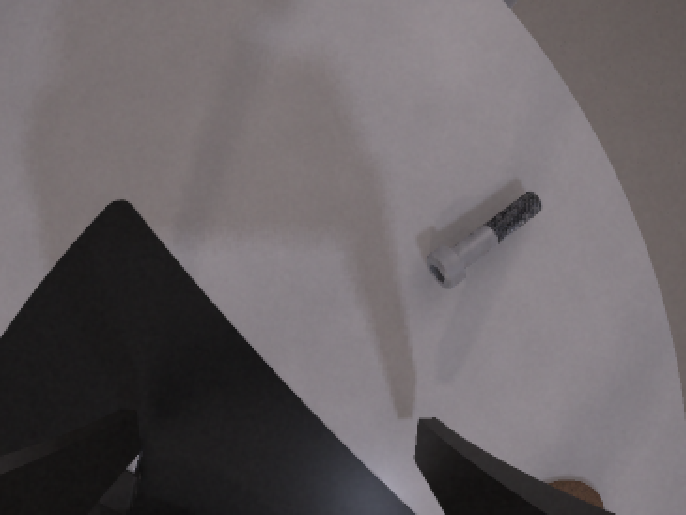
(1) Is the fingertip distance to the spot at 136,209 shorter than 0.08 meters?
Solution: nope
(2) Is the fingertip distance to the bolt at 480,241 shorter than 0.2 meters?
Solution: yep
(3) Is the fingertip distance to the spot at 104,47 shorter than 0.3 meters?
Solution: yep
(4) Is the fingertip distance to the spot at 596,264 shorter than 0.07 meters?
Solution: nope
